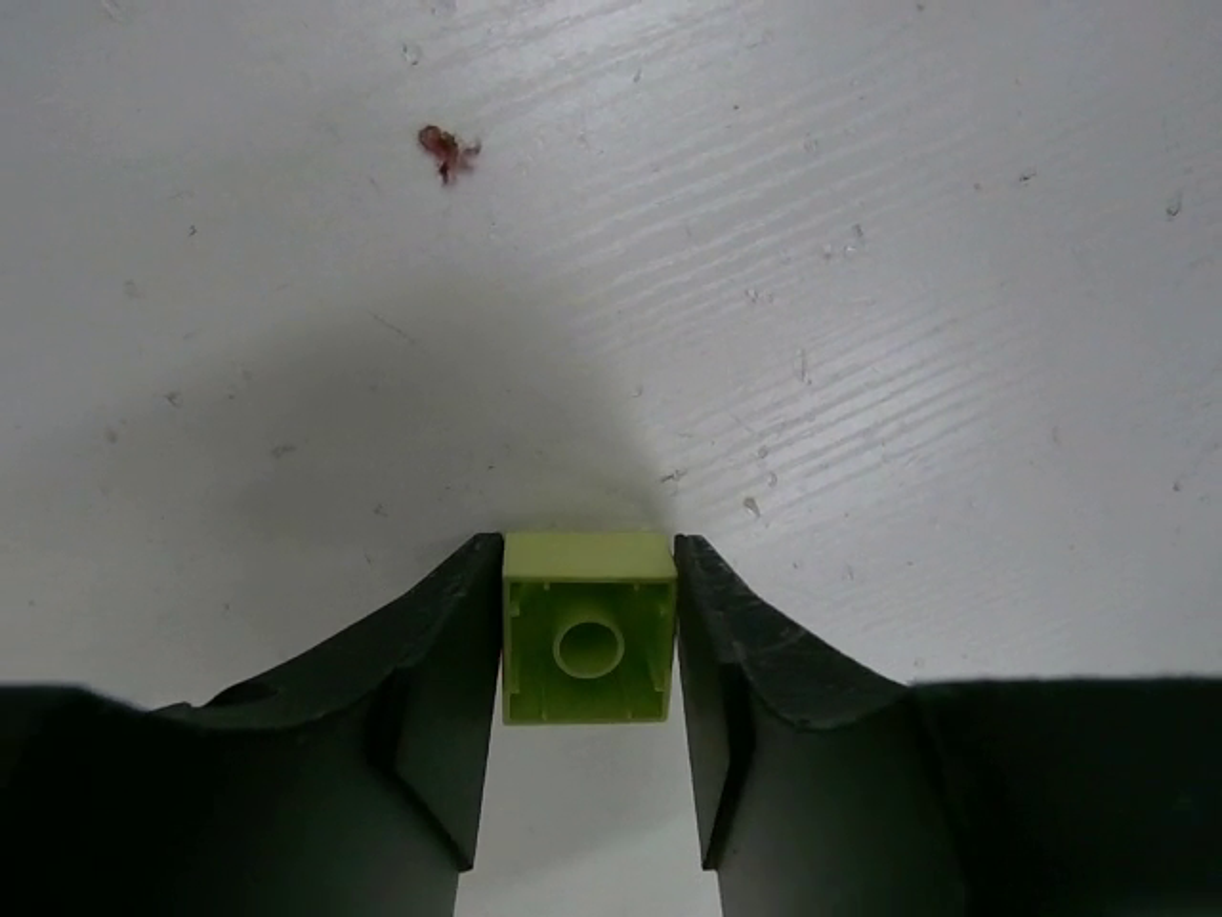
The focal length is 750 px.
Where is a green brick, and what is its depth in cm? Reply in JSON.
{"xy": [587, 593], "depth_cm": 13.5}
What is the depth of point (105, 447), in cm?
13.4
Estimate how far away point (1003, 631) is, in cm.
17.8
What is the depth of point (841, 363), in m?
0.15
